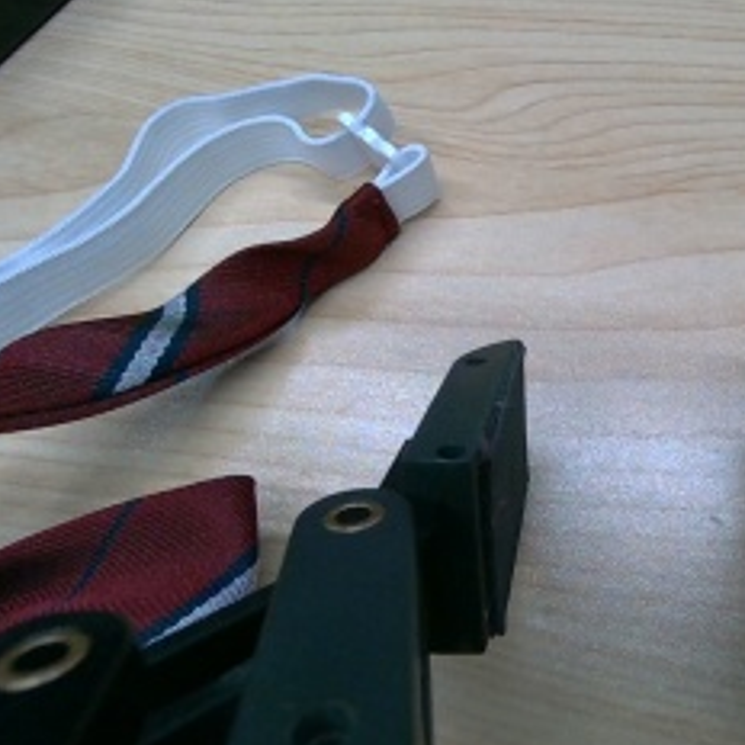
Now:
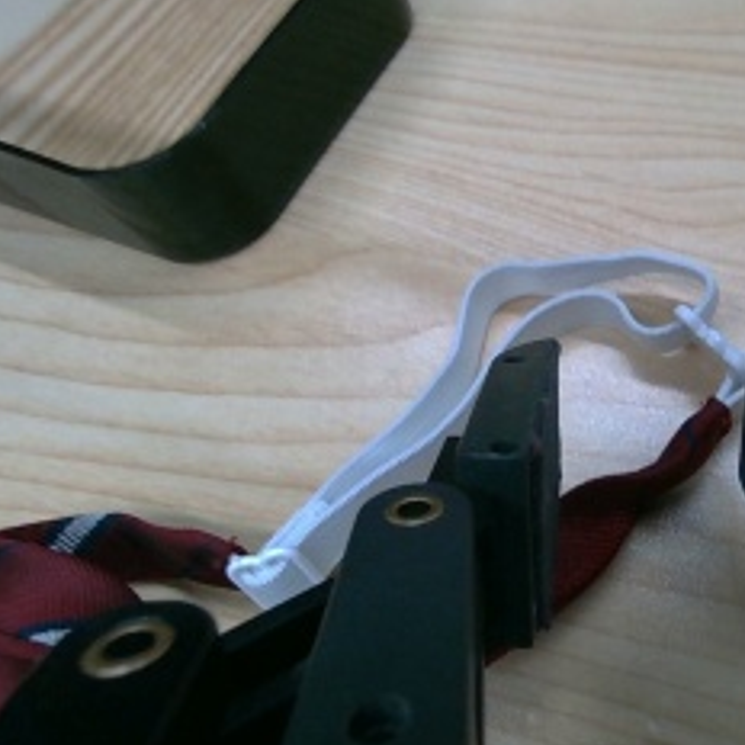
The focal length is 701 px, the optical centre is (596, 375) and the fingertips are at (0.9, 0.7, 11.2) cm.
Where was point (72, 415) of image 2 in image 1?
out of view
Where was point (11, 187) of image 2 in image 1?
out of view
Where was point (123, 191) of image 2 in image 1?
out of view
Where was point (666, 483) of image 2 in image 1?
[333, 269]
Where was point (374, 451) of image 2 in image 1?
[28, 257]
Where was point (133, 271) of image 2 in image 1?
out of view
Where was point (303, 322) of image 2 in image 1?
out of view
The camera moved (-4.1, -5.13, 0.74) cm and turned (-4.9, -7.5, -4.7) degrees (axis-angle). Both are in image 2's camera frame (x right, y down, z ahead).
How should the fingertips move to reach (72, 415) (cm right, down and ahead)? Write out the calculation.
Match in image 1: out of view, so can't triangulate
Depth by eye ≈ 14.1 cm
Right of the camera ≈ -10.7 cm
Down from the camera ≈ 0.8 cm
Offset = (right, down, depth) − fingertips = (-10.7, 0.8, 14.1) − (0.9, 0.7, 11.2) = (-11.6, 0.1, 2.9) cm
Between the fingers? no
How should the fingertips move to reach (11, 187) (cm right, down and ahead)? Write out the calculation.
Match in image 1: out of view, so can't triangulate
Depth by eye ≈ 15.1 cm
Right of the camera ≈ -12.8 cm
Down from the camera ≈ -4.1 cm
Offset = (right, down, depth) − fingertips = (-12.8, -4.1, 15.1) − (0.9, 0.7, 11.2) = (-13.7, -4.8, 3.9) cm
Between the fingers? no
